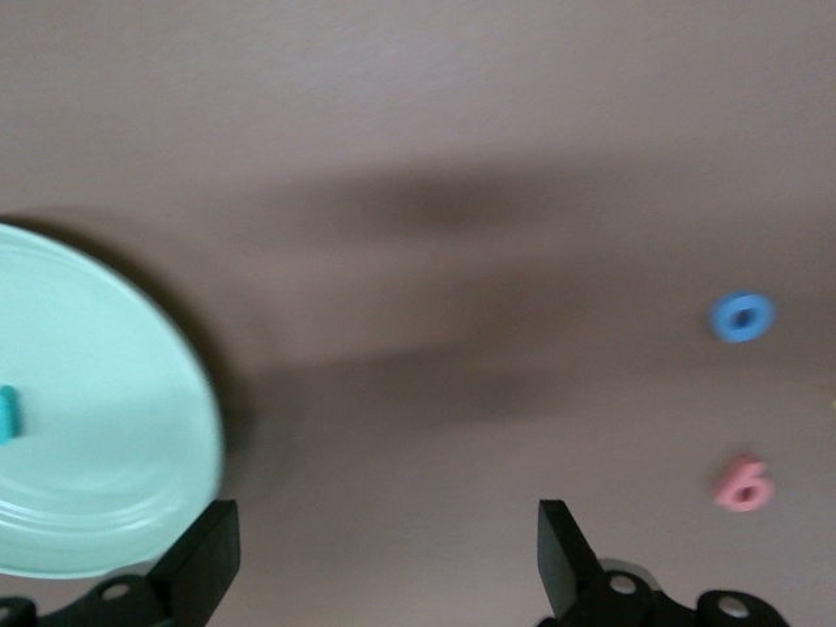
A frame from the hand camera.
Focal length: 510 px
Taken left-right from the claw, the green plate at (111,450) is located 6 inches left.
Along the gripper's pointing direction, the green plate lies ahead of the fingertips by 4 inches.
